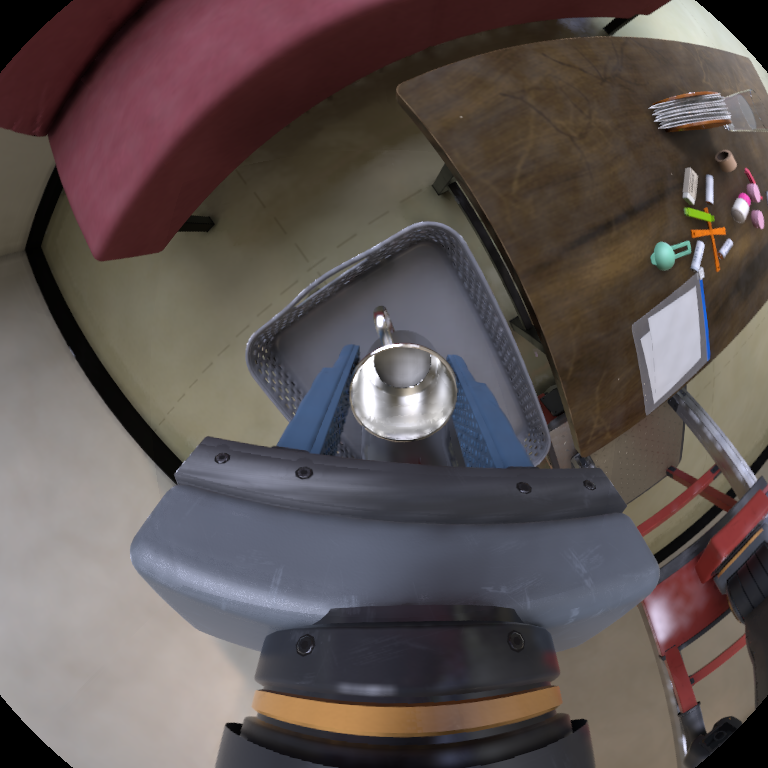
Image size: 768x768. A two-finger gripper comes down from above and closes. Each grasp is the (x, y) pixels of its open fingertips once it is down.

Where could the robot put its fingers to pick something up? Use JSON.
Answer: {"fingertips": [[688, 274], [700, 238]]}

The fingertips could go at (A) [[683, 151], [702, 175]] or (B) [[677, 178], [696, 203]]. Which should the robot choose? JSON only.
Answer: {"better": "B", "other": "misses"}

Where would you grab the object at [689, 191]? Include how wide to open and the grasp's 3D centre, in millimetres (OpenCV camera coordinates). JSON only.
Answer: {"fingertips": [[677, 175], [698, 197]], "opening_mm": 58, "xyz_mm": [433, -281, 190]}

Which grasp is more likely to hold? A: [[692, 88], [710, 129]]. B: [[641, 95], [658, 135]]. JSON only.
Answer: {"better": "A", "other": "misses"}

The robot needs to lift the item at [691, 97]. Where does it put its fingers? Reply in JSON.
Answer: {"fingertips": [[683, 87], [704, 132]]}

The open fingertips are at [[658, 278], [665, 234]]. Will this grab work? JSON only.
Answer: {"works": true}

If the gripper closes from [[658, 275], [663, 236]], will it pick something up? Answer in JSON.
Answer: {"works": true}

